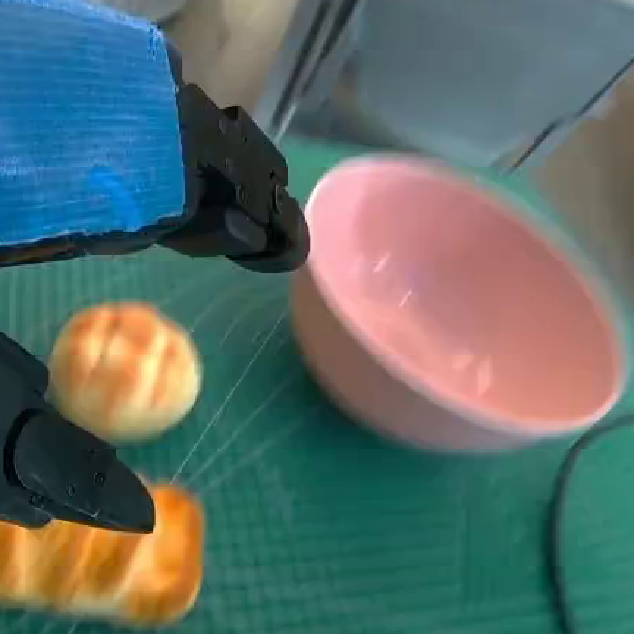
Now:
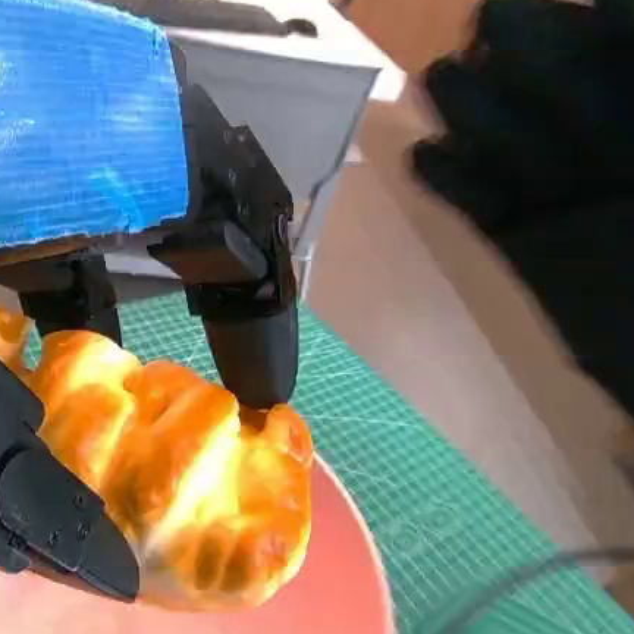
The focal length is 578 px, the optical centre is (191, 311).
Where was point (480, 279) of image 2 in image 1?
out of view
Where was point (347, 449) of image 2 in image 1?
hidden
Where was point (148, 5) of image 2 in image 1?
out of view
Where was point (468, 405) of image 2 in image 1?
hidden
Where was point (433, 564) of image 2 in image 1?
hidden
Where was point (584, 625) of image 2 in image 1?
out of view
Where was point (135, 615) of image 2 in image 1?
[397, 342]
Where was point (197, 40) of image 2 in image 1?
out of view
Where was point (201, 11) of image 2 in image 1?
out of view
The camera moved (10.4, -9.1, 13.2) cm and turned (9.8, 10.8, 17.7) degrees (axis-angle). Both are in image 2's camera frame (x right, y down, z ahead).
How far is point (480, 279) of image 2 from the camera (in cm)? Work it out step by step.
In image 1: out of view, so can't triangulate
Estimated depth ≈ 199.7 cm
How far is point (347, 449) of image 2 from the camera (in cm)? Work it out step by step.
In image 1: hidden, so can't triangulate
Estimated depth ≈ 40.1 cm
